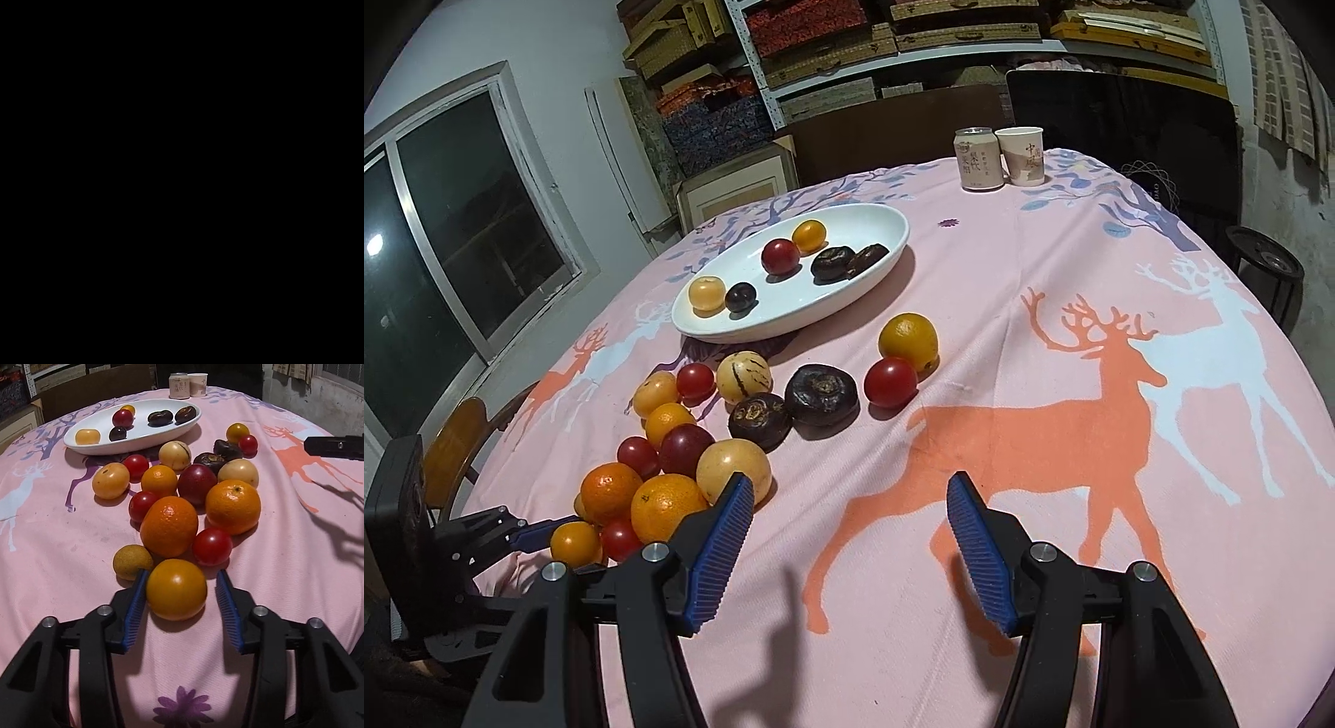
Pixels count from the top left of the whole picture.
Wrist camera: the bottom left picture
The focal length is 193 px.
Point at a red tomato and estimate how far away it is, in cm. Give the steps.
Location: (211, 546)
Endpoints: (205, 566), (218, 529)
Size in pixels = √((218 - 205)² + (566 - 529)²) = 39 px
Physical size ≈ 2.7 cm
Depth = focal length · physical size / size in pixels = 193 · 2.7 / 39 = 13.4 cm
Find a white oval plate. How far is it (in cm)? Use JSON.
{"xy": [135, 446], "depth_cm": 23.4}
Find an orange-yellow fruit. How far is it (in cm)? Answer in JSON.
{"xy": [176, 589], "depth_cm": 9.7}
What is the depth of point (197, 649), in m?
0.095
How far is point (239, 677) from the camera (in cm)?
8.1
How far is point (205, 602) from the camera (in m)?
0.117
